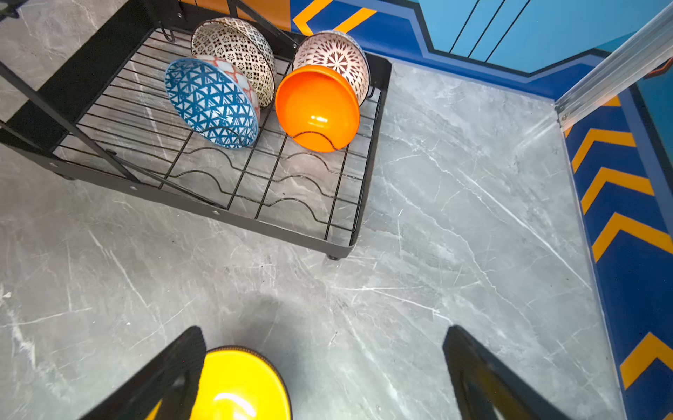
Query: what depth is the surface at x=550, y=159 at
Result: Approximately 41.1 cm
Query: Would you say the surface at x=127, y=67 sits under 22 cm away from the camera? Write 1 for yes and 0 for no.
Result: 0
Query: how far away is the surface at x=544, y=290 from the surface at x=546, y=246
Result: Approximately 6.3 cm
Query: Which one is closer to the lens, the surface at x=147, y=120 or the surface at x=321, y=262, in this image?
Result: The surface at x=321, y=262
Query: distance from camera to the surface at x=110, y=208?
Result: Approximately 30.8 cm
